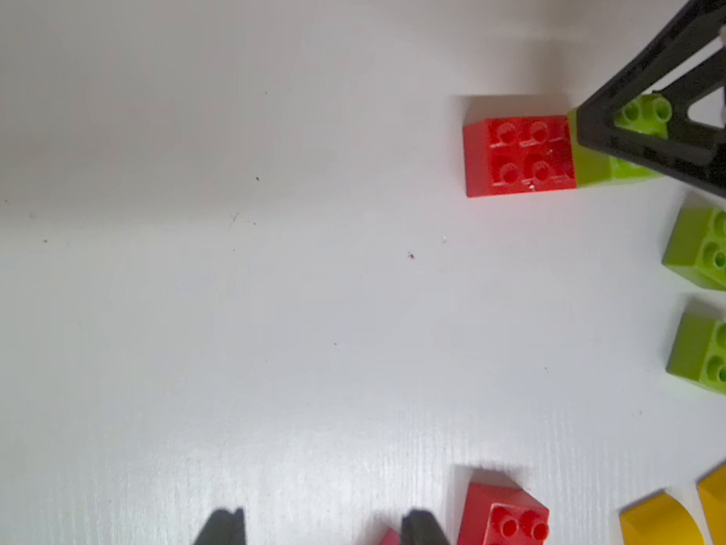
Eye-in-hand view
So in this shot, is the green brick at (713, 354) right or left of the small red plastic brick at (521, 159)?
right

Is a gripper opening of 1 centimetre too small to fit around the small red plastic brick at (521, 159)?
Yes

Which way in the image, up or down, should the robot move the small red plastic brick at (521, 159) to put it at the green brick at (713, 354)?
down

